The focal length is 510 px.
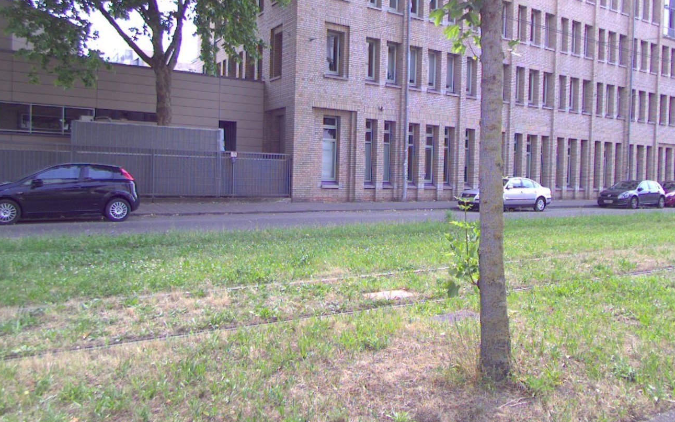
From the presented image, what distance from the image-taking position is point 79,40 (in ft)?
43.2

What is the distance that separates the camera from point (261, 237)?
9.95m

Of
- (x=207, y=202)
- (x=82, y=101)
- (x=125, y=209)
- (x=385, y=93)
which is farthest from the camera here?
(x=385, y=93)

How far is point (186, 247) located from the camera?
873 cm

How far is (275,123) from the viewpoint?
23.2m

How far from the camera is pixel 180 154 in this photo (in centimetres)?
1889

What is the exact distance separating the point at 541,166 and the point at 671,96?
14.9 m

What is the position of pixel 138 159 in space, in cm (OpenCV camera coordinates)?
(-706, -176, 1811)

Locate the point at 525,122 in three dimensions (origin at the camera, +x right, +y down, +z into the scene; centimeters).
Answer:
(1060, -481, 2881)

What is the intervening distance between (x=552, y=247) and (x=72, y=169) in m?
11.6

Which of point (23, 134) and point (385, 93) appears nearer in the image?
point (23, 134)

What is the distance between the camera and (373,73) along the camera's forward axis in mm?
23328

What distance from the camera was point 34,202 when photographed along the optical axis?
12.5m

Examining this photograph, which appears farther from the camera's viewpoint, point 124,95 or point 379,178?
point 379,178

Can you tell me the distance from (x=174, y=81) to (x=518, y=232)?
15.9 m

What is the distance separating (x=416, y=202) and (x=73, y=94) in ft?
47.0

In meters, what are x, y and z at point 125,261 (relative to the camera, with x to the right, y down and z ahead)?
(-2.72, 0.62, 6.61)

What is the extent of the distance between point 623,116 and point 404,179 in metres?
18.7

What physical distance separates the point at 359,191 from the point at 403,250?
14361 millimetres

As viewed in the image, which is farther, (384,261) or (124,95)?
(124,95)

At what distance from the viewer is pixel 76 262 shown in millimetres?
6772

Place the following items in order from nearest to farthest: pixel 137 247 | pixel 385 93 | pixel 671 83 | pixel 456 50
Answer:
pixel 456 50
pixel 137 247
pixel 385 93
pixel 671 83

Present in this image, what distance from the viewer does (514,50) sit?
3255 mm
